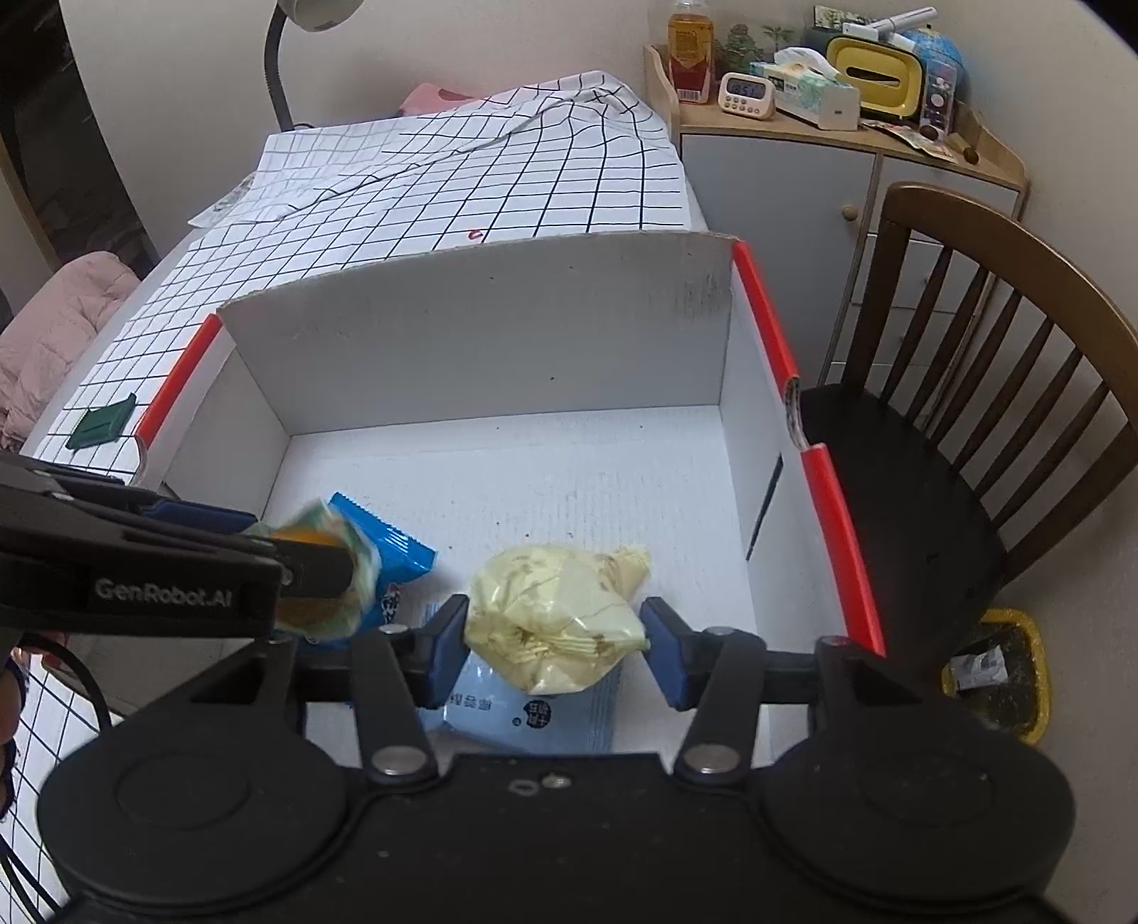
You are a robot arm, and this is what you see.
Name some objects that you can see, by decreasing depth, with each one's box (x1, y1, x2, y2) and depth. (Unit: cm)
- white wooden cabinet: [645, 46, 1028, 402]; 61.4 cm
- white digital timer: [718, 72, 775, 119]; 55.2 cm
- dark wooden chair: [801, 183, 1138, 675]; 52.9 cm
- tissue pack: [750, 62, 861, 131]; 52.7 cm
- white cardboard box: [144, 232, 879, 763]; 28.9 cm
- blue snack packet: [302, 492, 436, 649]; 22.2 cm
- blue snack packet: [442, 652, 619, 756]; 19.2 cm

